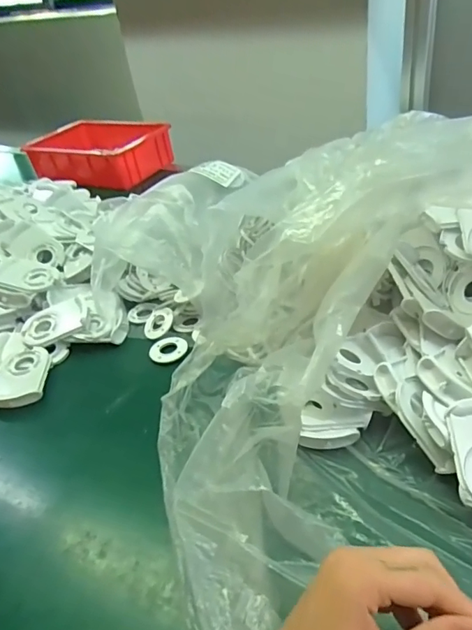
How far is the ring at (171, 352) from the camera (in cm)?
57.1
